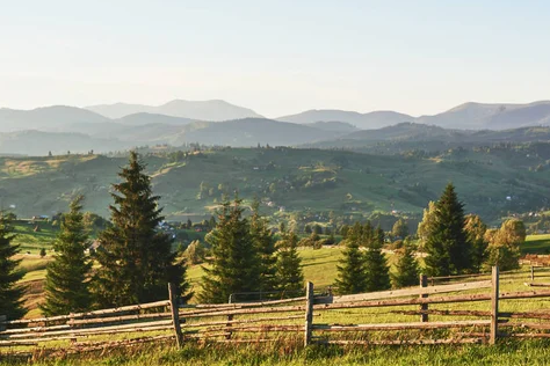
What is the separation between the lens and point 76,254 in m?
48.2

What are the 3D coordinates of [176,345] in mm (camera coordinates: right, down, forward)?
(-2757, 4596, 15854)

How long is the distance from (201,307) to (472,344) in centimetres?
947

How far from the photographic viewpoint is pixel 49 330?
787 inches

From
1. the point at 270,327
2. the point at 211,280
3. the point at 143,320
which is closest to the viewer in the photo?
the point at 270,327

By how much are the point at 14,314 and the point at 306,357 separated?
42.3m

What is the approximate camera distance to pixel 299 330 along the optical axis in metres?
15.2

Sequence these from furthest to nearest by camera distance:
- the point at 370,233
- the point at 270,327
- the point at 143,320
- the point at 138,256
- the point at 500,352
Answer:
the point at 370,233, the point at 138,256, the point at 143,320, the point at 270,327, the point at 500,352

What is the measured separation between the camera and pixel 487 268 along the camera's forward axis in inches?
2922

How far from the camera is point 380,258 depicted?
65444 mm

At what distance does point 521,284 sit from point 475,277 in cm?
781

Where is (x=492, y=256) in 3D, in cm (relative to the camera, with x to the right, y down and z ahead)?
(2916, 989, 7435)

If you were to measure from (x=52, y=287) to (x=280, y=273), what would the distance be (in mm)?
26783

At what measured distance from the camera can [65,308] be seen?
156 feet

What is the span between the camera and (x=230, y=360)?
13548 mm

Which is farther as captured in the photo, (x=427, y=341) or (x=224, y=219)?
(x=224, y=219)

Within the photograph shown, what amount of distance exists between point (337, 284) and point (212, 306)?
49.3 metres

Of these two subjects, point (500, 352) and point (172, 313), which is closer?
point (500, 352)

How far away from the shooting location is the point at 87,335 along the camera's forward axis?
1896 cm

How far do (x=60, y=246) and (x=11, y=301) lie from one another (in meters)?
6.78

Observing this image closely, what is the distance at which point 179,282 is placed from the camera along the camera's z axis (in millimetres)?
44913

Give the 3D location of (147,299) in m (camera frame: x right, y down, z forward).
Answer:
(-9.48, 8.72, 42.17)
